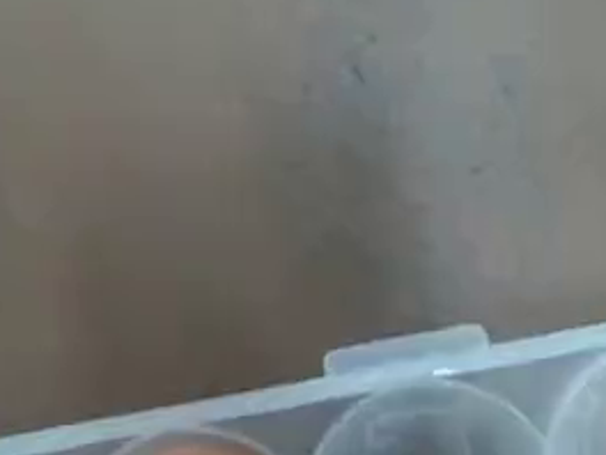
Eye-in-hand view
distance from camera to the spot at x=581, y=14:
8in
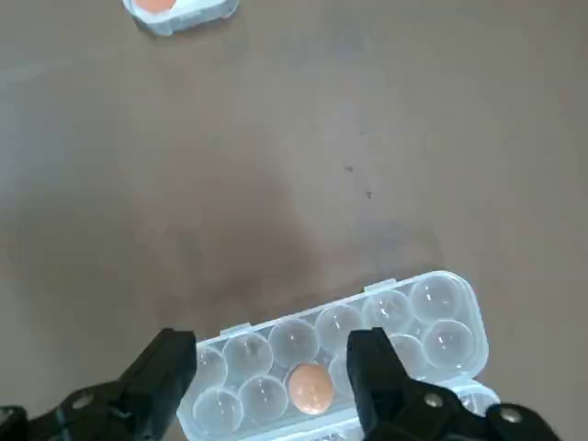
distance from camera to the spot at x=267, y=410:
14in
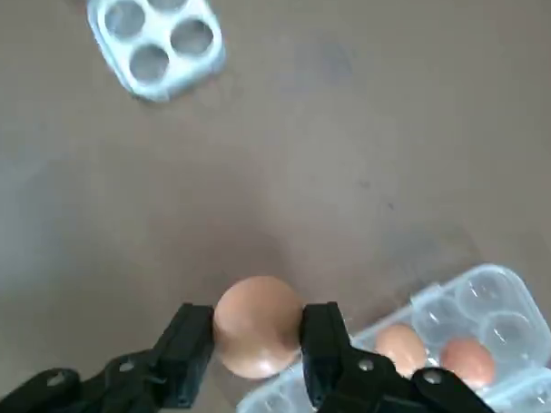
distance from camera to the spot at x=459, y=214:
14in
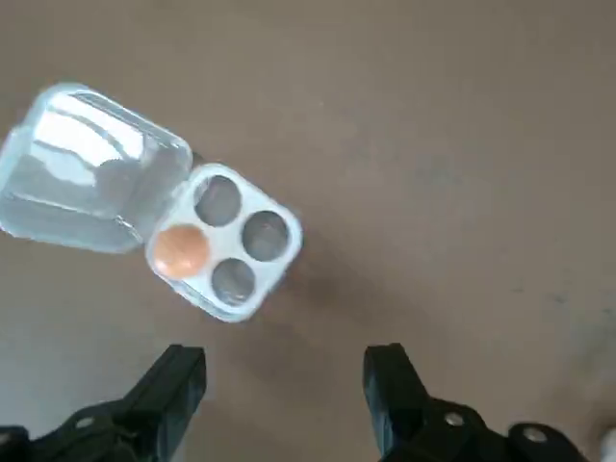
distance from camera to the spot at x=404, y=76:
12in
